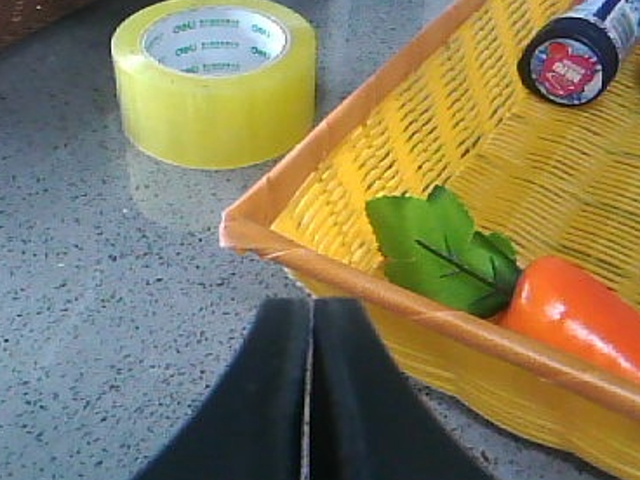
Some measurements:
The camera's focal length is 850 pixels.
Input: How far into the scene is the surface at (82, 190), counting from the camera, in cm?
Output: 43.7 centimetres
Input: the carrot seen at (628, 331) vs the surface at (506, 77), which is further away
Don't guess: give "not visible" if it isn't shown.
Output: the surface at (506, 77)
